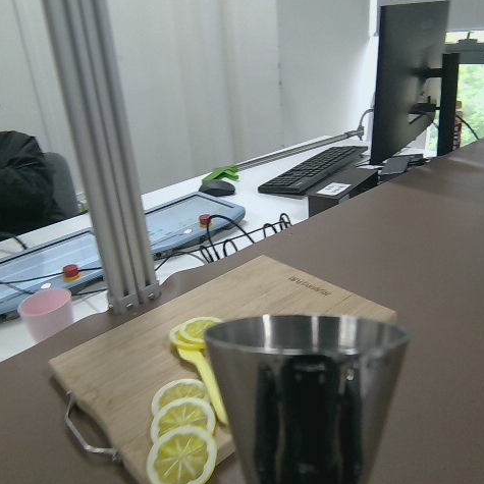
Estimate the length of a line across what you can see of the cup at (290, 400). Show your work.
Real size ≈ 5.1 cm
Endpoints: (223, 400), (389, 400)
Apparent size = 389 - 223 = 166 px
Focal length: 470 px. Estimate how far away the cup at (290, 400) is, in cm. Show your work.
Depth = focal length × real size / apparent size = 470 × 5.1 / 166 = 14.4 cm
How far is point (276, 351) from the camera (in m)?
0.132
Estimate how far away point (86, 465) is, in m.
0.418
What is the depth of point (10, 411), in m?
0.489
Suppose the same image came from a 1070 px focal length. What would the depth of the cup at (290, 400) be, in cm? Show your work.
Depth = focal length × real size / apparent size = 1070 × 5.1 / 166 = 32.9 cm
